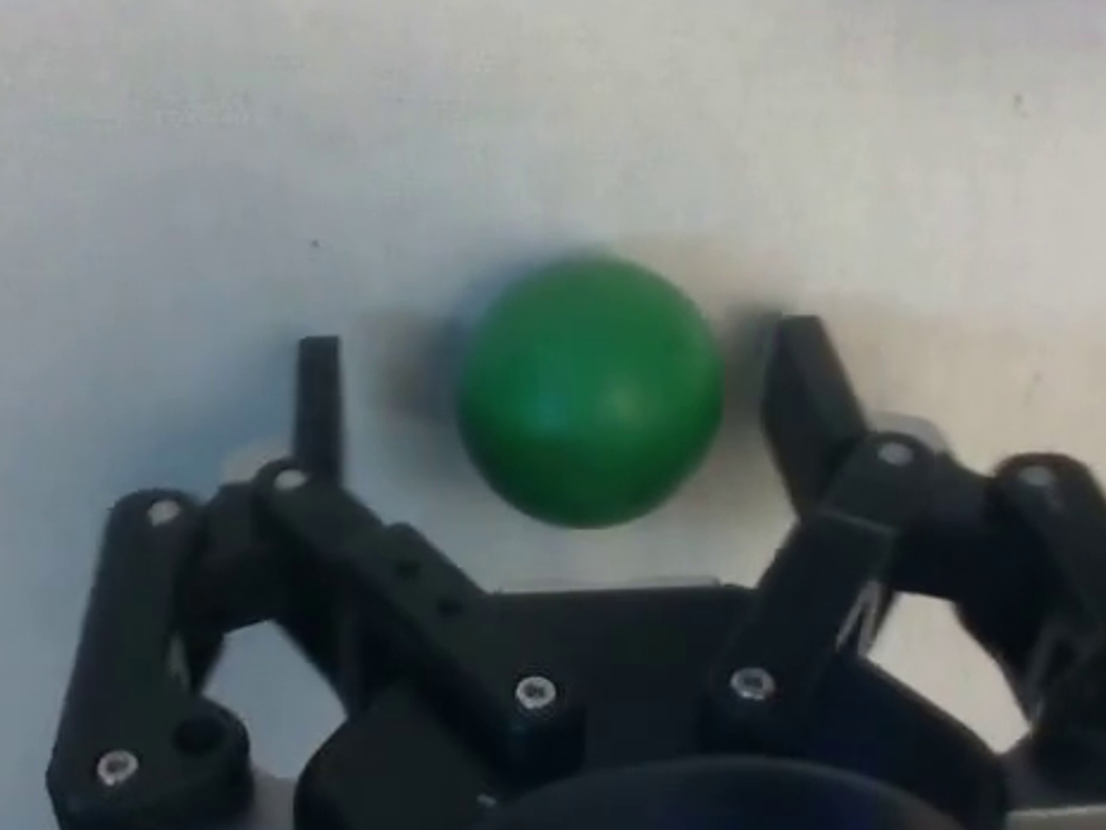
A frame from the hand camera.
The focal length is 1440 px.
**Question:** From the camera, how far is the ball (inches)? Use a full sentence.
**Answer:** Seen from the camera, the ball lies at a depth of 8.7 in.

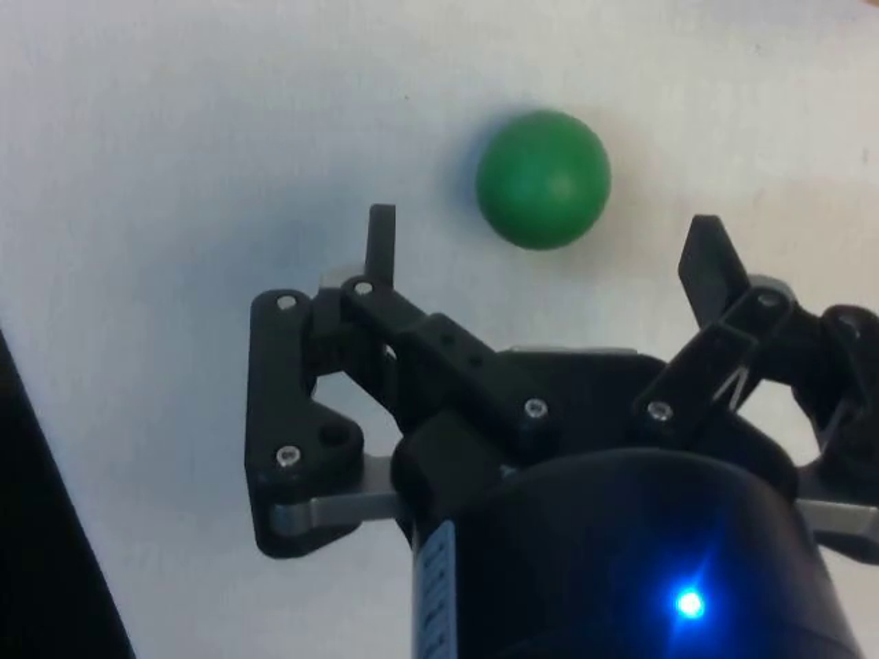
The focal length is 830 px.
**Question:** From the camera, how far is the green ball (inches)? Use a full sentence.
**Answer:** Seen from the camera, the green ball lies at a depth of 10.0 in.

